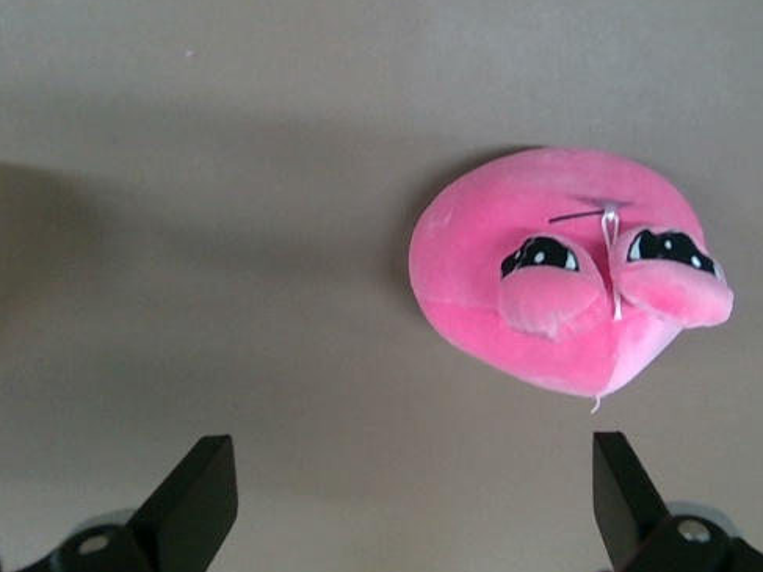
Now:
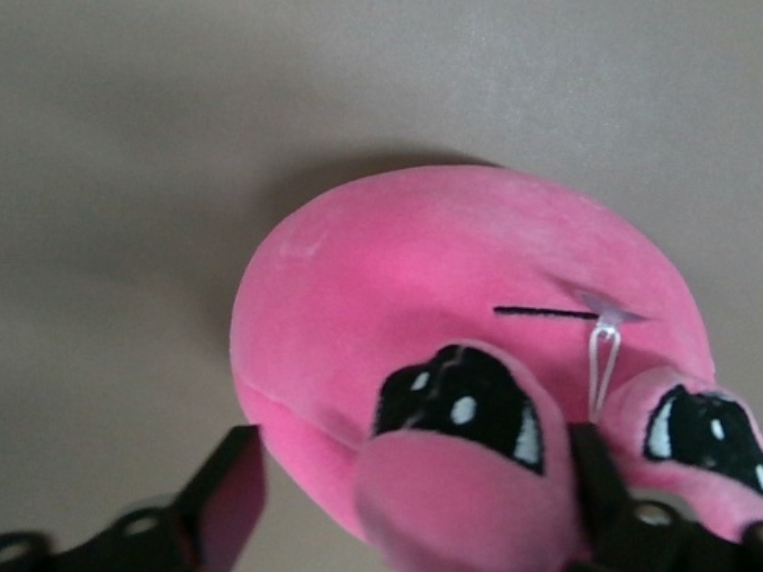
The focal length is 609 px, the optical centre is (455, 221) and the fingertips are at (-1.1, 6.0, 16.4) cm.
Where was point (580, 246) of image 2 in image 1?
[592, 179]
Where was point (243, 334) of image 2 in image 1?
[420, 276]
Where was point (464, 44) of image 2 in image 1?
[500, 79]
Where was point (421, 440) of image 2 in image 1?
[523, 270]
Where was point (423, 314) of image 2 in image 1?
[513, 232]
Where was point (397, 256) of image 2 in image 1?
[492, 209]
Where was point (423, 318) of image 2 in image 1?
[514, 234]
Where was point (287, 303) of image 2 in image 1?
[441, 250]
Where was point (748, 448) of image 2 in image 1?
[686, 250]
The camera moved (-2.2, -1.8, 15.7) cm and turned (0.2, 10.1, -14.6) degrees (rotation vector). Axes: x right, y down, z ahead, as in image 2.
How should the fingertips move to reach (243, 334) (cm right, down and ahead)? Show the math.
Same point in image 1: (420, 276)
Lens distortion: small
With the camera's turn undone = (420, 276) rotated by (-0.2, -10.1, 14.6) degrees = (298, 255)
Parallax in y = 255 - 334 = -79 px
Pixels from centre = 255 - 221 = 34 px
Depth = (focal length * move down - pixels from centre * move ahead) / parallax = (609 * (-1.8) - 34 * 15.7) / (-79) = (-1096.2 - 533.8) / (-79) = -1630 / (-79) = 20.6 cm
Right of the camera = (x - centre x) * depth / focal length = (243 - 455) * 20.6 / 609 = -7.2 cm
Down from the camera = (y - centre y) * depth / focal length = (334 - 221) * 20.6 / 609 = 3.8 cm
From the fingertips = (right, down, depth) - fingertips = (-7.2, 3.8, 20.6) - (-1.1, 6.0, 16.4) = (-6.1, -2.2, 4.2) cm
Between the fingers? no
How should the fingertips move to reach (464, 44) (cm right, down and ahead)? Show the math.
Same point in image 1: (500, 79)
Lens distortion: small
With the camera's turn undone = (500, 79) rotated by (-0.2, -10.1, 14.6) degrees = (428, 84)
Parallax in y = 84 - 44 = 40 px
Pixels from centre = 84 - 221 = -137 px
Depth = (focal length * move down - pixels from centre * move ahead) / parallax = (609 * (-1.8) - (-137) * 15.7) / 40 = (-1096.2 - (-2150.9)) / 40 = 1054.7 / 40 = 26.4 cm
Right of the camera = (x - centre x) * depth / focal length = (464 - 455) * 26.4 / 609 = 0.4 cm
Down from the camera = (y - centre y) * depth / focal length = (44 - 221) * 26.4 / 609 = -7.7 cm
From the fingertips = (right, down, depth) - fingertips = (0.4, -7.7, 26.4) - (-1.1, 6.0, 16.4) = (1.5, -13.7, 10.0) cm
Between the fingers? no
